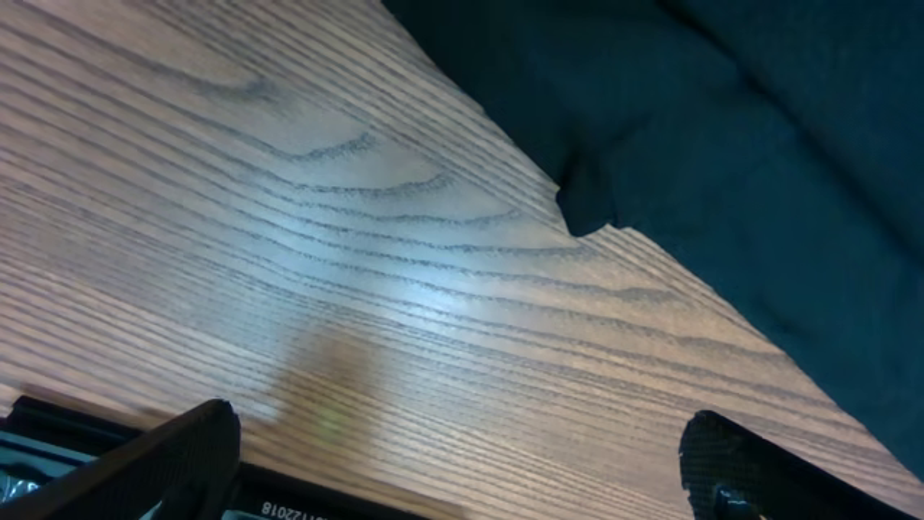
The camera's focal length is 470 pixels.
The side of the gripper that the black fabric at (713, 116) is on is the right.
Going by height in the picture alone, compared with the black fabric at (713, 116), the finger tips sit lower.
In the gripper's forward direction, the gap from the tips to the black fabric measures 0.10 metres.
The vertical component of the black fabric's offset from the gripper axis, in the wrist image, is 0.05 metres up.
